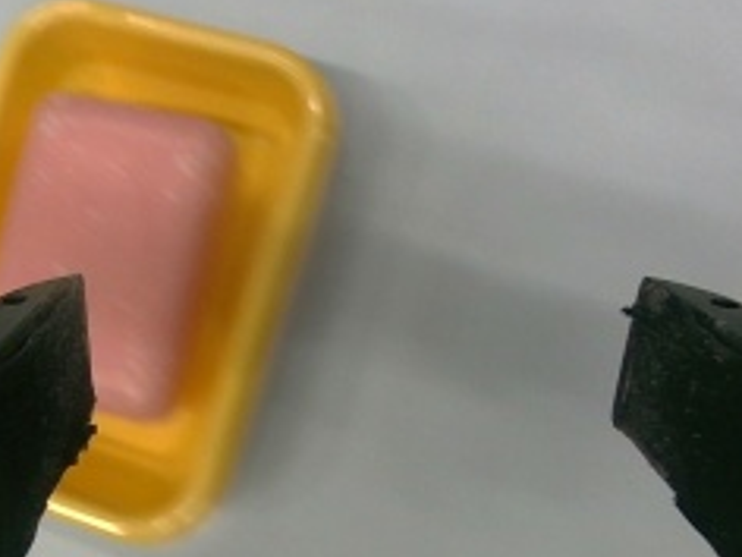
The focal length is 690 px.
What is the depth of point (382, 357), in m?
0.196
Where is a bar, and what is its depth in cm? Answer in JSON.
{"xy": [114, 247], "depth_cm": 16.5}
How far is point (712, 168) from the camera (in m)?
0.193
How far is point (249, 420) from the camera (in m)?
0.198
